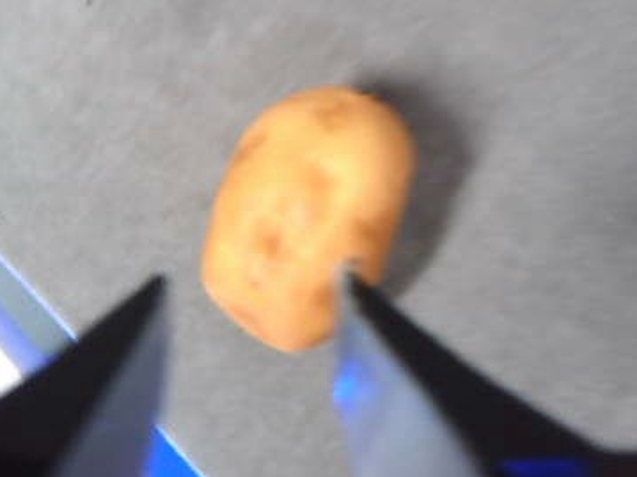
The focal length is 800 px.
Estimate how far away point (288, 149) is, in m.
0.26
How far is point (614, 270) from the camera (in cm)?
27.1
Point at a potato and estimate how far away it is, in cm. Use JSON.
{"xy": [313, 192], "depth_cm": 25.2}
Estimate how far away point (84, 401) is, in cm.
8.7
